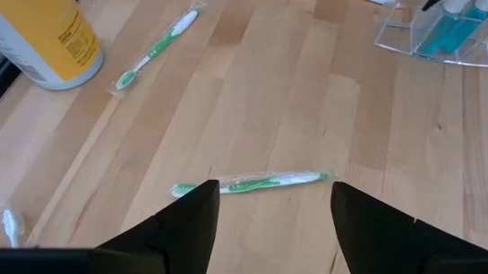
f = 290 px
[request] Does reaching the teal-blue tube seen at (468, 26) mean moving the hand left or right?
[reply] I'd say right.
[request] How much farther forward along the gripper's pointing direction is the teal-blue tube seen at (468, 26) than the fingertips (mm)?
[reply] 326 mm.
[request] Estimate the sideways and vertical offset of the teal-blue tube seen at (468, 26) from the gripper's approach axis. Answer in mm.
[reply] The in-plane displacement from the gripper axis to the teal-blue tube seen at (468, 26) amounts to 290 mm to the right and 71 mm up.
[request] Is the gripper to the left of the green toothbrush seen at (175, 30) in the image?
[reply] No.
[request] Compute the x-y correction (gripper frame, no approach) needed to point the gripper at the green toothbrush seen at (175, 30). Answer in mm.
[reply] The gripper should go 121 mm to the left and 65 mm up.
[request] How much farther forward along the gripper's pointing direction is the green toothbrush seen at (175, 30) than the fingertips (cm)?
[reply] Close to 38.0 cm.
